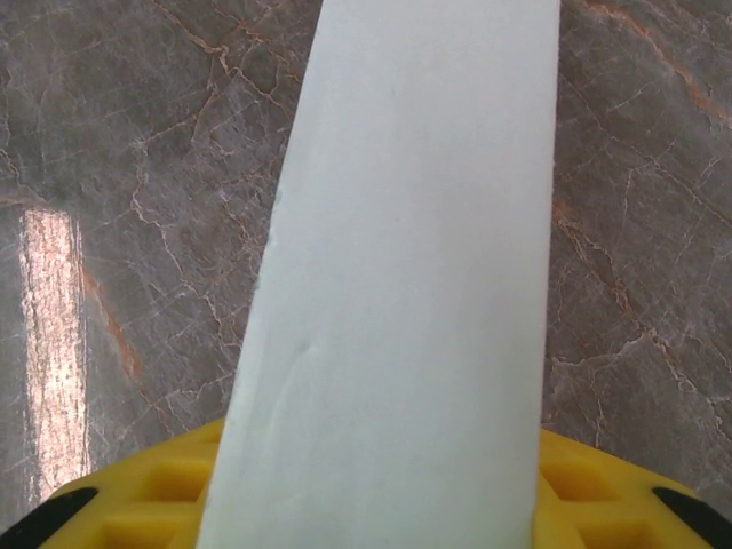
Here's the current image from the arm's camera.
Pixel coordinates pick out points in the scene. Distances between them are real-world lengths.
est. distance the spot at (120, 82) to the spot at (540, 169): 17.8 cm
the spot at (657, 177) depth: 19.3 cm
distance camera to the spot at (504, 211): 7.0 cm
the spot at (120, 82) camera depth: 17.9 cm
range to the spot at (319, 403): 6.1 cm
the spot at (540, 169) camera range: 7.2 cm
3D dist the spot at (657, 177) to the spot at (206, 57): 20.0 cm
